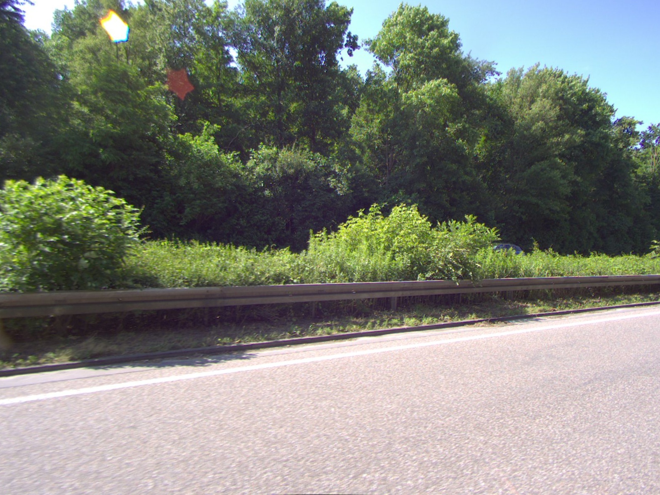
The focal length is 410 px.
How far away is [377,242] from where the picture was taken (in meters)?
9.47

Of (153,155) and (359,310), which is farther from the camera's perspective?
(153,155)

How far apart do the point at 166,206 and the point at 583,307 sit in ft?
63.7

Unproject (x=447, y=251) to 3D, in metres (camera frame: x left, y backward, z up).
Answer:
(-2.71, -9.46, -0.10)

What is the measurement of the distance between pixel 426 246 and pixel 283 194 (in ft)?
55.7

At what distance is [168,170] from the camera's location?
74.7ft

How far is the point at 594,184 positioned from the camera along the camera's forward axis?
48.7m

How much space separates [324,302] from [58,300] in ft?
15.3

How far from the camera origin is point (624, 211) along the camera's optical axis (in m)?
50.0

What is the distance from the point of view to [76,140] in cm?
1904

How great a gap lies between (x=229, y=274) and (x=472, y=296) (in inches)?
254

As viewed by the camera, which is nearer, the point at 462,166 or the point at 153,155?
the point at 153,155

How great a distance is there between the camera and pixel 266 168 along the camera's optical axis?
25.4 metres

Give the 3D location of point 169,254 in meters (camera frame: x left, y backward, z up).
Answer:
(2.98, -7.48, -0.13)

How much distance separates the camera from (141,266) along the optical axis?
20.3ft

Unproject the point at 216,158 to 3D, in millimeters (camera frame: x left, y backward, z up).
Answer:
(6417, -22814, 4834)

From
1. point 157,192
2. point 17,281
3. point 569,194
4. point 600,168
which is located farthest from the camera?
point 600,168

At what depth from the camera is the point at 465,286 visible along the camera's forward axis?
9.41 meters

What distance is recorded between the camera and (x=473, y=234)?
11.6 metres

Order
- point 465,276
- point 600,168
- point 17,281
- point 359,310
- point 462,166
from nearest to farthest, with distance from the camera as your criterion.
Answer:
point 17,281, point 359,310, point 465,276, point 462,166, point 600,168

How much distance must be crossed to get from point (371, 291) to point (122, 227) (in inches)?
177

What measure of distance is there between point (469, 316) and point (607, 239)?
48668 millimetres

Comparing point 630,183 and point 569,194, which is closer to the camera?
point 569,194
